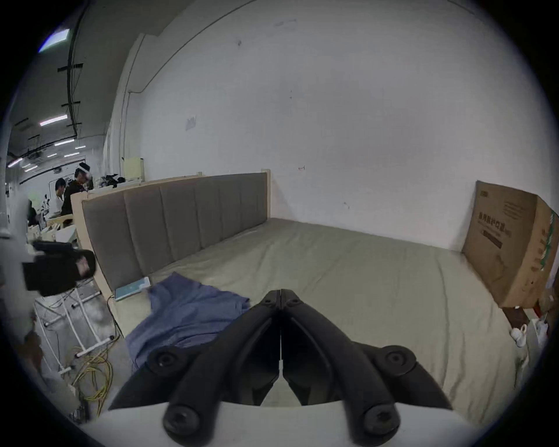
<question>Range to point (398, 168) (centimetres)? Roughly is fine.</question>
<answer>80 cm</answer>
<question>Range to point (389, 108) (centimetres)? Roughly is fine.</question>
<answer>70 cm</answer>
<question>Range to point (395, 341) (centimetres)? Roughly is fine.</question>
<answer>28 cm</answer>
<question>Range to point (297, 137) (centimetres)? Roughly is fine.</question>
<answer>106 cm</answer>
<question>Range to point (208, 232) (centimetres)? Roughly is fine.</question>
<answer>80 cm</answer>
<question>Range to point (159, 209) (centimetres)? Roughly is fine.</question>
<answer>55 cm</answer>
